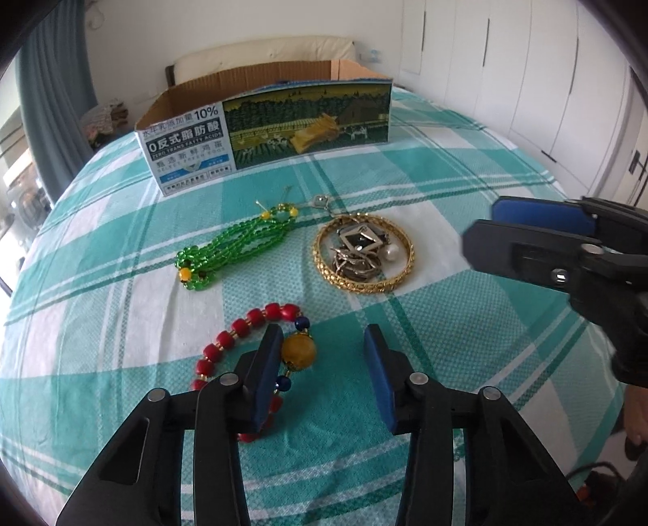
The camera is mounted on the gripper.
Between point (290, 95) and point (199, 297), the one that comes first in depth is point (199, 297).
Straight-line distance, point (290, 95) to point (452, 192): 18.1 centimeters.
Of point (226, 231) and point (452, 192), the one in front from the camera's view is point (226, 231).
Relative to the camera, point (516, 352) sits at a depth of 11.2 centimeters.
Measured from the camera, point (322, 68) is 32.7 centimeters away.
